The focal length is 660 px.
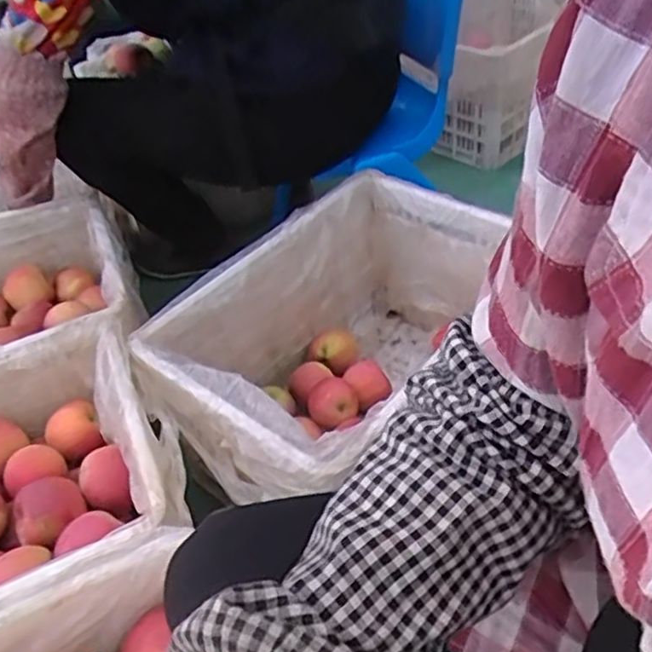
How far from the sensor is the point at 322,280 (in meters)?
1.067

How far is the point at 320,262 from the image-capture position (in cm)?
103.8

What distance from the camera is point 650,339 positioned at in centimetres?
18.5

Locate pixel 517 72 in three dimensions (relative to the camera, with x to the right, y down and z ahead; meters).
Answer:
(0.444, -0.587, 1.536)

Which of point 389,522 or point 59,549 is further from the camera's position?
point 59,549

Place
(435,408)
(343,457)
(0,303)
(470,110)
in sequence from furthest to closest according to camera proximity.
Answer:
(470,110) → (0,303) → (343,457) → (435,408)

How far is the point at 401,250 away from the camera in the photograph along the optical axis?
109.1 centimetres

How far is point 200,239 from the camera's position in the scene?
1422 mm

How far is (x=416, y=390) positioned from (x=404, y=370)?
74.0cm

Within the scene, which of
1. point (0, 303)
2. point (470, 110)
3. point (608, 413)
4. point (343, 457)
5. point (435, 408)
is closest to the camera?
point (608, 413)

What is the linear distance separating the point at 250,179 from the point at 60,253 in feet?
1.136

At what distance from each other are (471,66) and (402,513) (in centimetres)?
138.7

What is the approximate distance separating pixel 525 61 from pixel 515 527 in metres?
1.451

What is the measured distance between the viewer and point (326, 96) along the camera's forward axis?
1146 mm

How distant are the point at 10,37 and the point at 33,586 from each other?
2.324 ft

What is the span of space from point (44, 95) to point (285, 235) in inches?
15.74

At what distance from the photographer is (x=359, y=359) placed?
43.48 inches

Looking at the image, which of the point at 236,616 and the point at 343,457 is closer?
the point at 236,616

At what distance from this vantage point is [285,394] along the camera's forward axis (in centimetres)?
100.5

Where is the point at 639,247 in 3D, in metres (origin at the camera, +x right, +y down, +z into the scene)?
(0.101, -0.025, 0.214)

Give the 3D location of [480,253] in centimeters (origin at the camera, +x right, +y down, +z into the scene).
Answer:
(23.4, -11.0, 100.4)

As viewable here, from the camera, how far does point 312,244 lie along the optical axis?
3.318ft

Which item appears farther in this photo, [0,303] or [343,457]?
[0,303]
